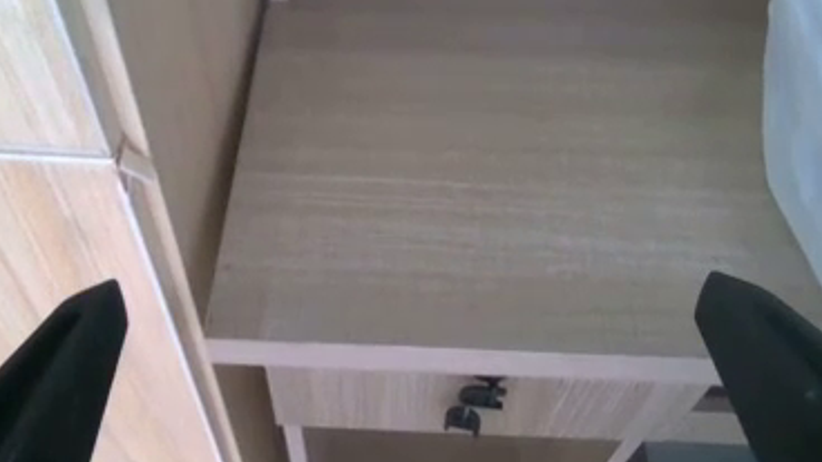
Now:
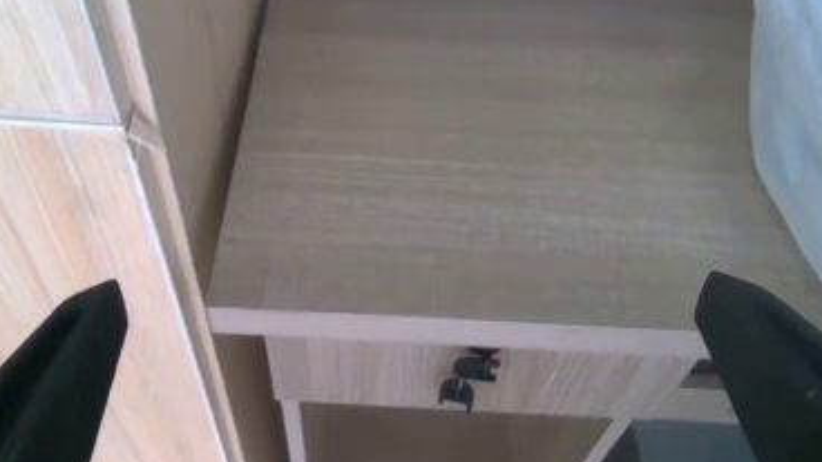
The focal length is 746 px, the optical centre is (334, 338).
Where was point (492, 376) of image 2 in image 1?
[499, 403]
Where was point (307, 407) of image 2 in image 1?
[309, 431]
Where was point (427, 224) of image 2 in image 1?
[431, 248]
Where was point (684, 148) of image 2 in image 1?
[695, 164]
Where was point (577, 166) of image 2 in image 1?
[585, 184]
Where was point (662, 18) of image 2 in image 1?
[670, 27]
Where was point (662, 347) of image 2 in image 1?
[674, 373]
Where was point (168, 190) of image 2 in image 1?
[162, 219]
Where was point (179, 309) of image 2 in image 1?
[176, 335]
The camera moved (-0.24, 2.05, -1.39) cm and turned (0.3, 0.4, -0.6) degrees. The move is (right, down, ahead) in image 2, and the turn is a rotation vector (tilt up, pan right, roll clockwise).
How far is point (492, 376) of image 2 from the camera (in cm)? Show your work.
In image 1: (499, 403)
Lens distortion: small
Corrected for the turn = (499, 403) rotated by (-0.3, -0.4, 0.6) degrees = (493, 409)
Parallax in y = 409 - 376 = 33 px
Pixels from centre = 409 - 338 = 71 px
Depth = (focal length · move down - pixels from centre · move ahead) / parallax = (746 · 2.05 - 71 · (-1.39)) / 33 = (1529.3 - (-98.69)) / 33 = 1627.99 / 33 = 49.3 cm
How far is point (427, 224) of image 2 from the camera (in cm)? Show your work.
In image 1: (431, 248)
Lens distortion: small
Corrected for the turn = (431, 248) rotated by (-0.3, -0.4, 0.6) degrees = (427, 253)
Parallax in y = 253 - 224 = 29 px
Pixels from centre = 253 - 338 = -85 px
Depth = (focal length · move down - pixels from centre · move ahead) / parallax = (746 · 2.05 - (-85) · (-1.39)) / 29 = (1529.3 - 118.15) / 29 = 1411.15 / 29 = 48.7 cm
